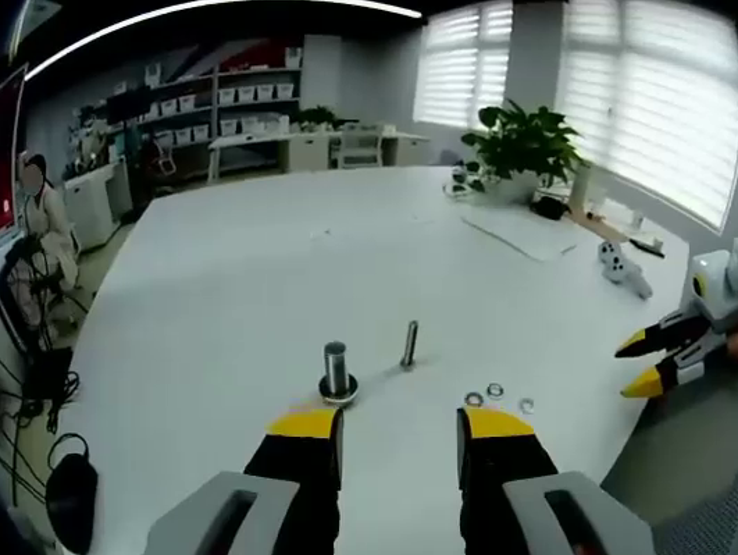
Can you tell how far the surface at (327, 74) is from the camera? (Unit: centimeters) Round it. The surface at (327, 74) sits about 424 centimeters away.
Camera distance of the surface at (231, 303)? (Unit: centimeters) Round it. I'd estimate 37 centimeters.
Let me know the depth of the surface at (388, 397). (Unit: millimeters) Roughly 265 millimeters.
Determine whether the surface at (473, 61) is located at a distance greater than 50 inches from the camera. yep
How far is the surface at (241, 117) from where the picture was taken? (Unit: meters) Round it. Roughly 4.10 meters from the viewpoint.
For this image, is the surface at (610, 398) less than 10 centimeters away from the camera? nope
